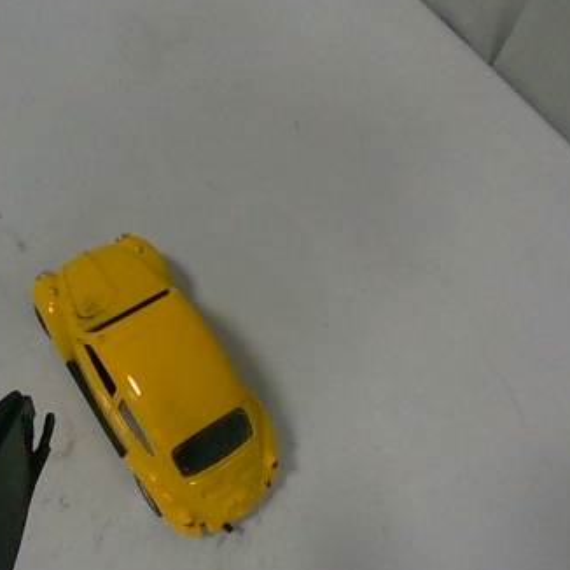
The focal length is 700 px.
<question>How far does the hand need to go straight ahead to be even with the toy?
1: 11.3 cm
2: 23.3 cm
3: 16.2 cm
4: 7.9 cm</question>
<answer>4</answer>
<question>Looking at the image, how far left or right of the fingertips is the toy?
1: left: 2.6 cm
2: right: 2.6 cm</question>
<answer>1</answer>
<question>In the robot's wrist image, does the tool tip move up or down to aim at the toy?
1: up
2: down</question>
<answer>2</answer>
